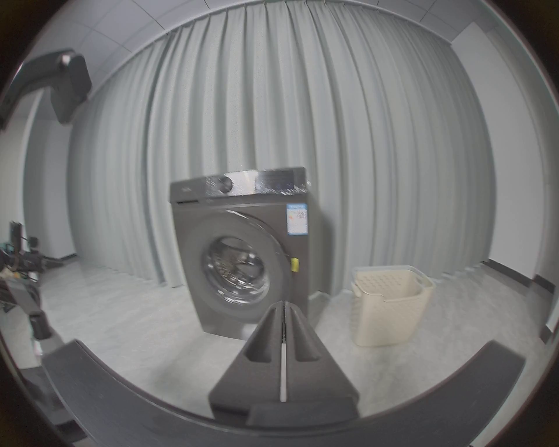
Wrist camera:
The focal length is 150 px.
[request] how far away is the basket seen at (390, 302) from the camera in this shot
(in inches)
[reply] Around 19.7 in
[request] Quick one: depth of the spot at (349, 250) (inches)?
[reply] Around 39.7 in
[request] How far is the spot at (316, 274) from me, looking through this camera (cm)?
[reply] Around 104.8 cm
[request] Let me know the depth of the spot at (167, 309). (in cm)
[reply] Around 87.1 cm
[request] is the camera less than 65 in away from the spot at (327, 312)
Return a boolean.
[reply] True
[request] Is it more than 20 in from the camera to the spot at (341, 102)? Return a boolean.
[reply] True
